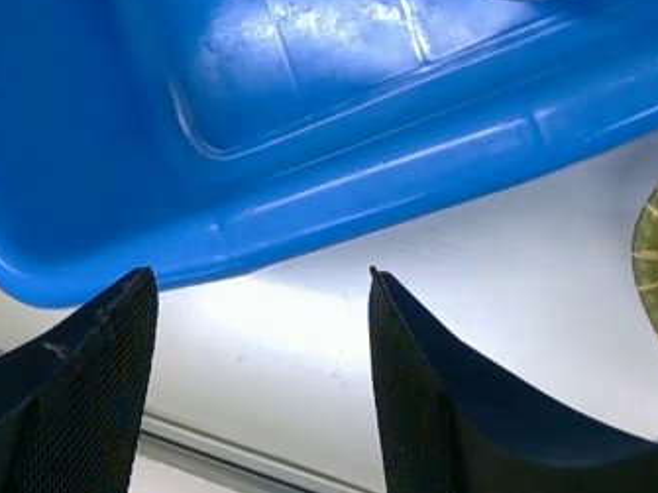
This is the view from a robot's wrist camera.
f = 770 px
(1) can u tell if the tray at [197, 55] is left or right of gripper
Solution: Left
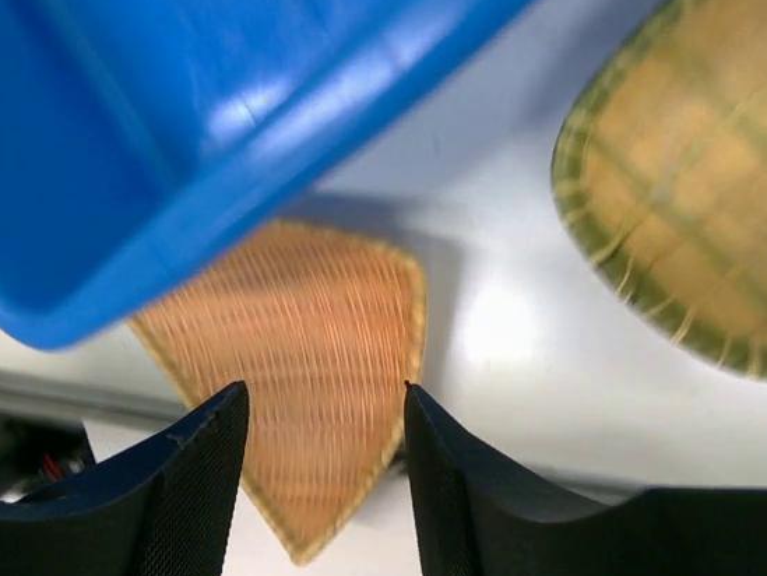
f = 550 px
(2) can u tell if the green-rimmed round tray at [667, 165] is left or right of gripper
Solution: Right
